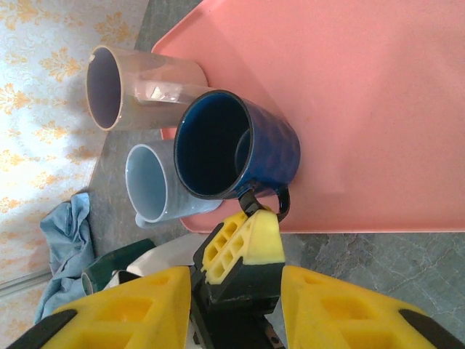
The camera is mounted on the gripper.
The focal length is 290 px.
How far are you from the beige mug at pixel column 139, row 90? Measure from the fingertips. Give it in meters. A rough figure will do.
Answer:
The gap is 0.23 meters.
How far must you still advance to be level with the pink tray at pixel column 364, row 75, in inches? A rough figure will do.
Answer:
7 inches more.
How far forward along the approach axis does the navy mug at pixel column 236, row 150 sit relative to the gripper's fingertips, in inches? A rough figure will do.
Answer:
Approx. 8 inches.
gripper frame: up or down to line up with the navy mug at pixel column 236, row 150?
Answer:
Move the gripper down.
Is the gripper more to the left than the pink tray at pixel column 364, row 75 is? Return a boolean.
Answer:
true
